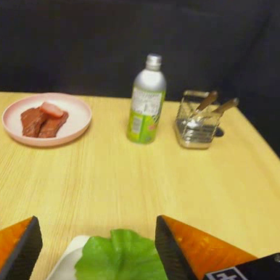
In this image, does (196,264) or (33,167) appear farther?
(33,167)

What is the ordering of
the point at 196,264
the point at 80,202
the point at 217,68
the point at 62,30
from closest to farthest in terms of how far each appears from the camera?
the point at 196,264, the point at 80,202, the point at 62,30, the point at 217,68

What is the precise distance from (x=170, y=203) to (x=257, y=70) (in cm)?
58.2

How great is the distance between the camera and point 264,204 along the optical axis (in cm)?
37.1

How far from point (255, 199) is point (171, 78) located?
18.82 inches

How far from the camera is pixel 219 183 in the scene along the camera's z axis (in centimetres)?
40.8

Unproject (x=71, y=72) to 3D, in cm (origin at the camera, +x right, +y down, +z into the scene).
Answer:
(-21.1, -24.4, 69.5)

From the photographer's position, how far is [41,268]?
24.0cm

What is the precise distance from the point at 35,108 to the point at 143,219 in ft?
1.213

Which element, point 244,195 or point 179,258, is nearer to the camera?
point 179,258

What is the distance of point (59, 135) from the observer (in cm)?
47.9

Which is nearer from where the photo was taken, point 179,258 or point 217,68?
point 179,258

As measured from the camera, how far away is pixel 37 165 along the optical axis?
1.315 ft

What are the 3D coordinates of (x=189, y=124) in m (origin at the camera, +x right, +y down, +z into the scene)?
(0.099, -0.032, 0.464)

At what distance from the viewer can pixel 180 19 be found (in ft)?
1.899

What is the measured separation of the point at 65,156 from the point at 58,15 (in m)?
0.475

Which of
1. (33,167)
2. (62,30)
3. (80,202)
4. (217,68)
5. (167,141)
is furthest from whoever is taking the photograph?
(217,68)

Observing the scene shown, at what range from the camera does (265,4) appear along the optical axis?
1.751 ft

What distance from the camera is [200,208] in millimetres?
360

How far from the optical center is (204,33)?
0.607m

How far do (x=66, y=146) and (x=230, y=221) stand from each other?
0.342m

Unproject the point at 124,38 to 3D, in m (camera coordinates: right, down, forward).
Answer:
(-0.034, -0.331, 0.619)

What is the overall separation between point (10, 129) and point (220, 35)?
2.076 feet
